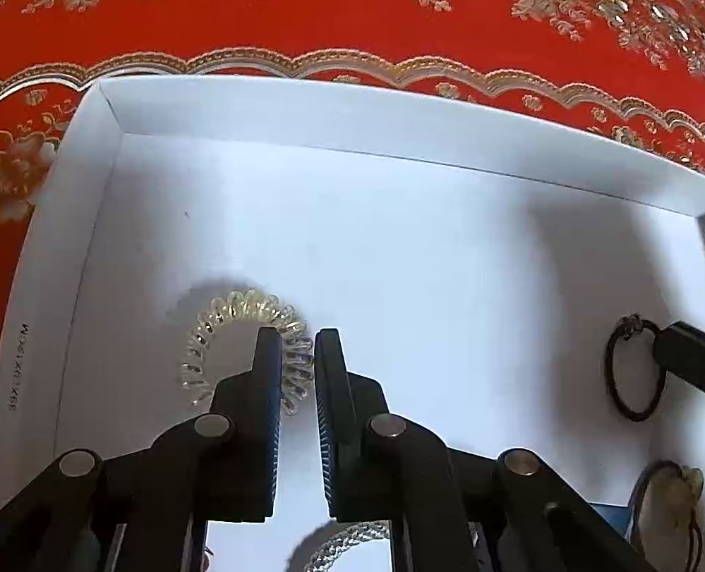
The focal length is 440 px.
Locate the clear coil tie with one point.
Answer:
(223, 323)

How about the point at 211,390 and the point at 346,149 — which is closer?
the point at 211,390

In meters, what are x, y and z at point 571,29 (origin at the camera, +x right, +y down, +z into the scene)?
(0.161, -0.170, 0.237)

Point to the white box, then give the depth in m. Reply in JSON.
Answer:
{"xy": [103, 111], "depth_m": 0.133}

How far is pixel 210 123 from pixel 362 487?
139mm

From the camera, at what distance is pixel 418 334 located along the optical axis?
0.154 m

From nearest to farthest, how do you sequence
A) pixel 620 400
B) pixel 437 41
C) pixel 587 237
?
pixel 620 400, pixel 587 237, pixel 437 41

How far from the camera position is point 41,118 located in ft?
0.497

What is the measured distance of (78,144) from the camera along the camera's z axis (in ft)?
0.399

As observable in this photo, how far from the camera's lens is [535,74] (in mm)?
212

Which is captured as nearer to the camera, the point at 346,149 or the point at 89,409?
the point at 89,409

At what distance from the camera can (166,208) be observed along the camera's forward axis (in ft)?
0.490

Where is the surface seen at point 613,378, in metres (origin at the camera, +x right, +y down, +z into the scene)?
(0.114, 0.042, 0.162)

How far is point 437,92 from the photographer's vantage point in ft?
0.629

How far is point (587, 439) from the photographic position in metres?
0.155

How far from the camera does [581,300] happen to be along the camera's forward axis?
17.2cm

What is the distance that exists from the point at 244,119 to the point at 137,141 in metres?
0.047

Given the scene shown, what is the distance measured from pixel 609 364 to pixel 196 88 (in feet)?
0.652
